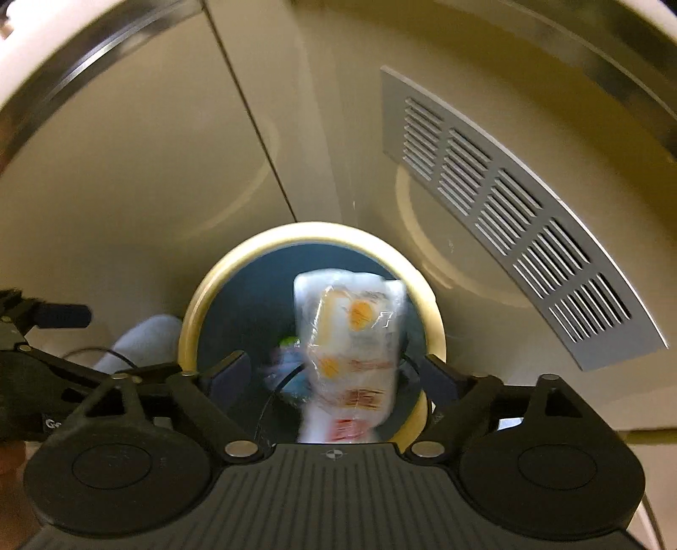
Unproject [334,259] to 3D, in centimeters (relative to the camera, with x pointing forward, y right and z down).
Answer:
(37.3, -0.3, -2.6)

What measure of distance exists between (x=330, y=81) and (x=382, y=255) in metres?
0.182

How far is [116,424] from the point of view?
54 mm

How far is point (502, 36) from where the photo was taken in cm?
8.8

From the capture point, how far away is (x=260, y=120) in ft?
0.863

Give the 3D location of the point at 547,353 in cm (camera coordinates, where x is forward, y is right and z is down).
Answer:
(20.3, 16.4, 5.5)

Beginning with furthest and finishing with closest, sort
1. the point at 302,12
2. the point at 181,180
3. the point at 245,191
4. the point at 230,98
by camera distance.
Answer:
the point at 245,191
the point at 181,180
the point at 230,98
the point at 302,12

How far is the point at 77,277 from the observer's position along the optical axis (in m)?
0.244

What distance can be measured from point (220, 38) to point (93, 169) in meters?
0.142

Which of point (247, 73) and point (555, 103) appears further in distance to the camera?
point (247, 73)

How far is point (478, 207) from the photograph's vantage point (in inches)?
7.42

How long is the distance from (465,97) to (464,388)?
5.45 inches

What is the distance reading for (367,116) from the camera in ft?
0.767

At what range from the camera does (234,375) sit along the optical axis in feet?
0.391

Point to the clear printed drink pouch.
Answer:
(350, 338)

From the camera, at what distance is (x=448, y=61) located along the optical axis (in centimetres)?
12.6

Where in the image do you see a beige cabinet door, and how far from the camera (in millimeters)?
(126,190), 225 millimeters

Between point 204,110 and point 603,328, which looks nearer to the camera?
point 603,328

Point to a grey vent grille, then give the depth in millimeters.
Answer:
(507, 203), 160 millimeters

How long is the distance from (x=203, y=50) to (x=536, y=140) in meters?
0.226
